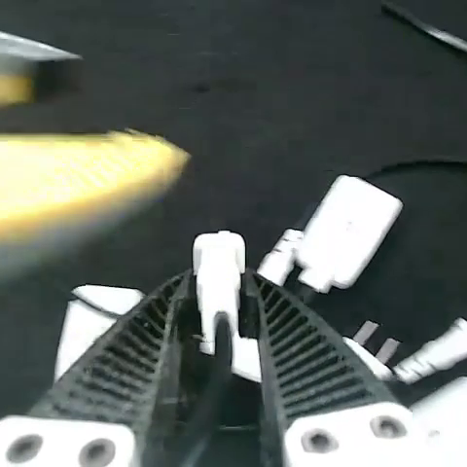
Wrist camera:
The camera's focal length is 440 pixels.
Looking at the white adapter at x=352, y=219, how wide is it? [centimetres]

Approx. 3.4 centimetres.

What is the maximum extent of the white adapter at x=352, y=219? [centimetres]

Approx. 5.8 centimetres.

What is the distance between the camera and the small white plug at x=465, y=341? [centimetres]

Approx. 19.3 centimetres.

